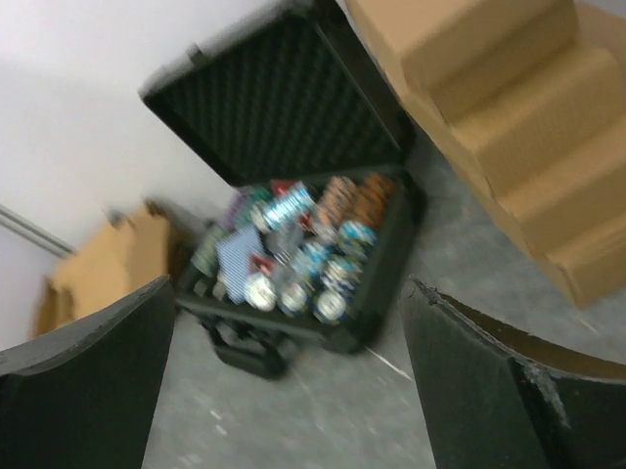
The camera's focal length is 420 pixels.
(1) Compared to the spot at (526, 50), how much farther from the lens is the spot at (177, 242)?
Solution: Roughly 46.9 centimeters.
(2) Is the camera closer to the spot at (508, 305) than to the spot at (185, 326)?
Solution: Yes
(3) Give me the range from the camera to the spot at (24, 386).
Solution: 6.2 centimeters.
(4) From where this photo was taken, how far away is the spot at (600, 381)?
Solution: The spot at (600, 381) sits about 5.6 centimeters away.
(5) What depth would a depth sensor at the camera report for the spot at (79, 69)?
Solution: Depth: 58.5 centimeters.
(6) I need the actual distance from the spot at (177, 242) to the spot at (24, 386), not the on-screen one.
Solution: About 69.5 centimeters apart.
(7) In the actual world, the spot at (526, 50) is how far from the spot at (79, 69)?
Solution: I'd say 57.9 centimeters.
